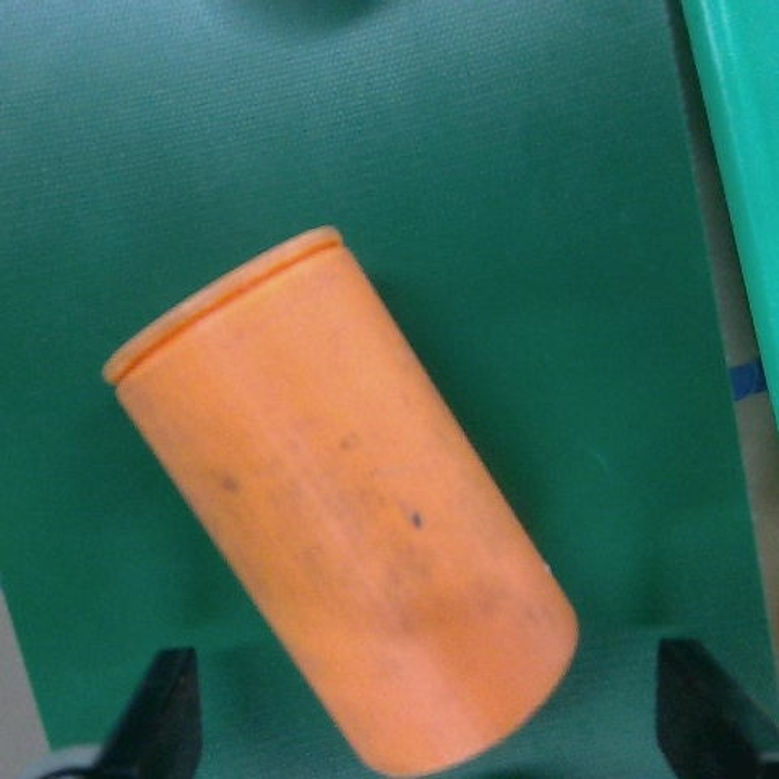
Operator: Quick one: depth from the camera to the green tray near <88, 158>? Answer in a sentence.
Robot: The distance between the lens and the green tray near <88, 158> is 141 mm.
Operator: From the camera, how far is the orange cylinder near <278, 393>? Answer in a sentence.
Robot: The picture puts the orange cylinder near <278, 393> at a depth of 114 mm.
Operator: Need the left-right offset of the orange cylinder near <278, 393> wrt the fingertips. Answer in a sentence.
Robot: Compared with the fingertips, the orange cylinder near <278, 393> sits off to the side by 25 mm left.
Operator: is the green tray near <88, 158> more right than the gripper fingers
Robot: no
